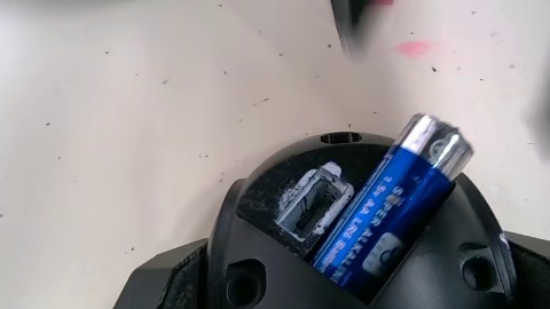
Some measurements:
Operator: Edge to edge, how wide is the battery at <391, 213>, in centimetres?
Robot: 1.2
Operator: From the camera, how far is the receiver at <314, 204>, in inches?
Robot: 3.3
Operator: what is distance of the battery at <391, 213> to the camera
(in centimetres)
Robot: 7.9
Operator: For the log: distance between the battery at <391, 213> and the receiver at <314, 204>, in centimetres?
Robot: 1.4
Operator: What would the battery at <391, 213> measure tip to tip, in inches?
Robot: 1.4
